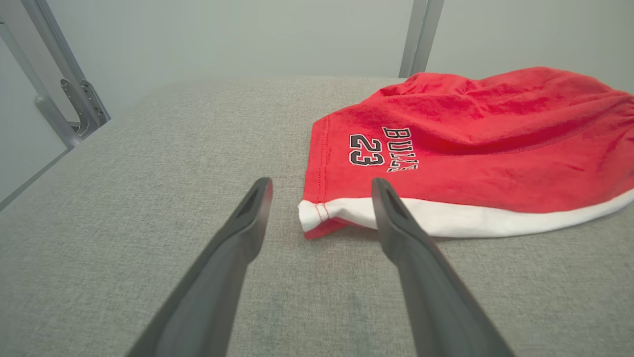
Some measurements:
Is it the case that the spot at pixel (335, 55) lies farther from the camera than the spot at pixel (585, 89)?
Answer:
Yes.
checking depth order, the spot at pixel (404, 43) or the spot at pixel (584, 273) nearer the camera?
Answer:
The spot at pixel (584, 273).
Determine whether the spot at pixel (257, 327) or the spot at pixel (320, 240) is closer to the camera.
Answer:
The spot at pixel (257, 327).
